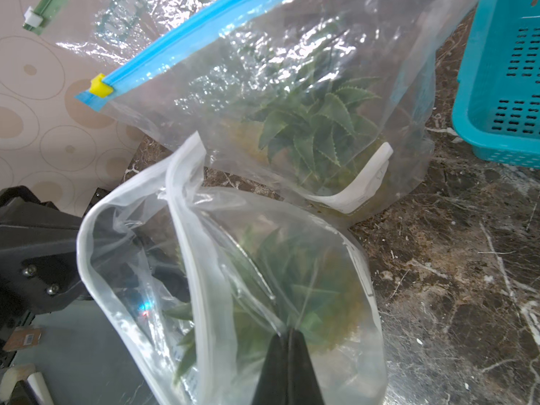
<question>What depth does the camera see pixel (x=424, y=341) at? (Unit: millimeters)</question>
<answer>279 mm.</answer>
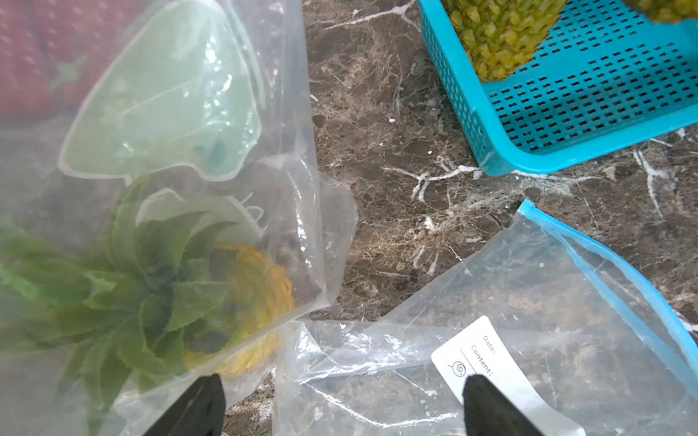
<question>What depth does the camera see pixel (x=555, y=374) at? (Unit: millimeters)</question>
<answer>291 mm.</answer>
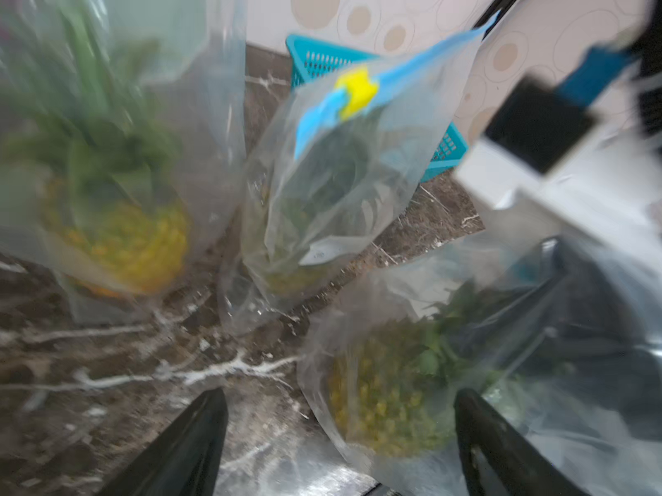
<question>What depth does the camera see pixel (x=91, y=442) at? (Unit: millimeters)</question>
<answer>231 mm.</answer>
